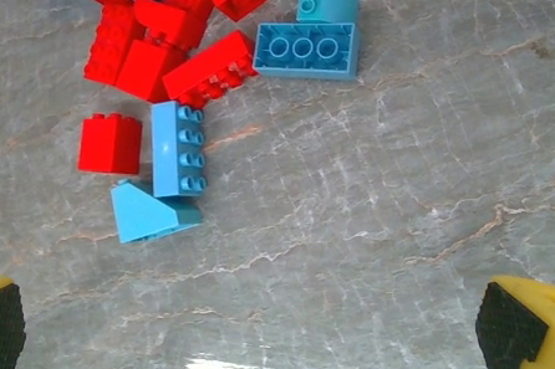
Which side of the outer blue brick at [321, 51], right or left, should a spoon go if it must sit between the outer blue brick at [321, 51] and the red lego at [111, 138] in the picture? left
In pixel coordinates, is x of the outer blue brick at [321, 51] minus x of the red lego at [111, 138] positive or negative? positive
